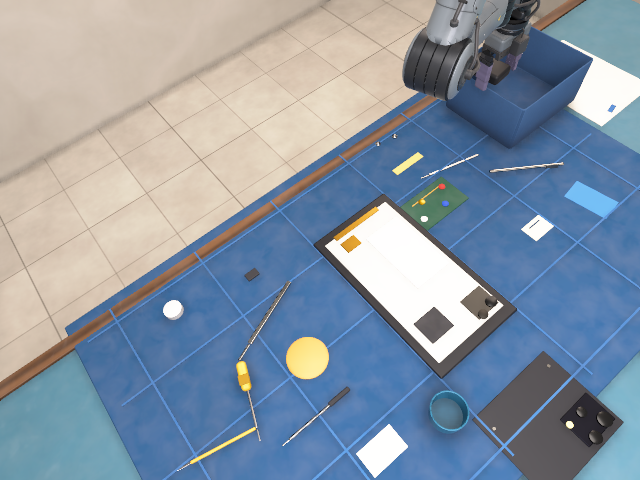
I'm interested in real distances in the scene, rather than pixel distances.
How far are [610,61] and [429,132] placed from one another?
0.585 m

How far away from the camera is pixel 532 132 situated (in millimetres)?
1193

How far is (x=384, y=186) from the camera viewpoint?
1.144 metres

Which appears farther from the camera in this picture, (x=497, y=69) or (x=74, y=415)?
(x=497, y=69)

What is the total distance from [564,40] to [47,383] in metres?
1.616

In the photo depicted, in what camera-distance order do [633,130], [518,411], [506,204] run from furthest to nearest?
[633,130], [506,204], [518,411]

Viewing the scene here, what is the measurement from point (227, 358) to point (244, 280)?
178 mm

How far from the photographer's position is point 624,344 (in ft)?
2.934

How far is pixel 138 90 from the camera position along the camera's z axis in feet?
8.026

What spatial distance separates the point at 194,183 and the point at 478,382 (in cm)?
166.8

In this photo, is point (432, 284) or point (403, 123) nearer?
point (432, 284)

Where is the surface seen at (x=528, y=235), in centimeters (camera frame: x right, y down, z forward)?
(46.5, -1.0, 103.7)

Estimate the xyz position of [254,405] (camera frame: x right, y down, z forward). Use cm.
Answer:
(-12.6, 31.7, 89.2)

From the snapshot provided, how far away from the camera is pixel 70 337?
3.295 feet

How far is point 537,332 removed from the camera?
0.921m

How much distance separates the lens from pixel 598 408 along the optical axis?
2.732 ft

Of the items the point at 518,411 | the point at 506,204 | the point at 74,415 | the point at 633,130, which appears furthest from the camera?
the point at 633,130

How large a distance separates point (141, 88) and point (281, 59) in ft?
2.533

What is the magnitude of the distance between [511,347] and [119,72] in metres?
2.228

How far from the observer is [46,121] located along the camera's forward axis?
224.7 centimetres

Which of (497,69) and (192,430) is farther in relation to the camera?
(497,69)

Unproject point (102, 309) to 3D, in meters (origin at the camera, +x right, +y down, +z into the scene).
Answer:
(-0.483, 0.154, 1.033)

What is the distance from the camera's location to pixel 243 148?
2277 millimetres
